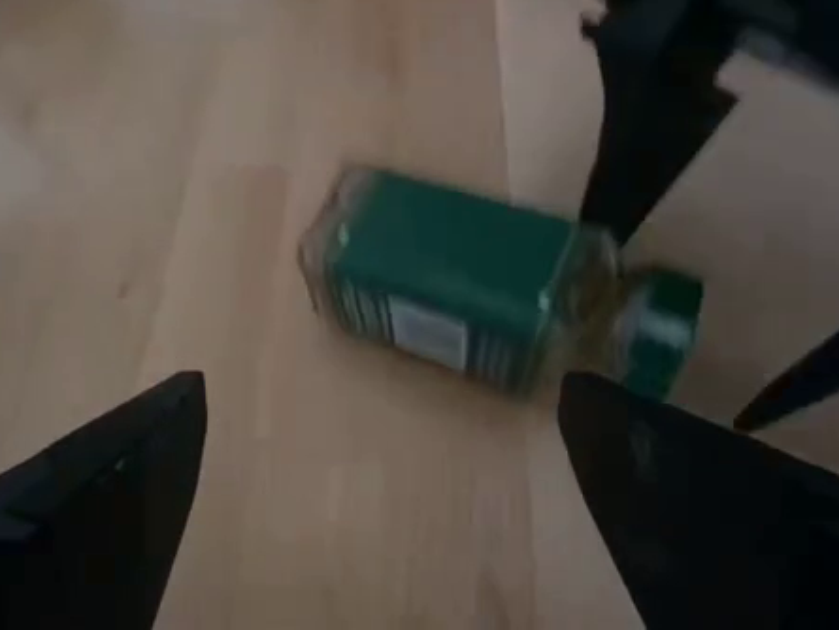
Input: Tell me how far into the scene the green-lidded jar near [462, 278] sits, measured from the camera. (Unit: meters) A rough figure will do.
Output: 0.16 meters
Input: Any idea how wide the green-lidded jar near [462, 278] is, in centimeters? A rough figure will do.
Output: 5 centimeters
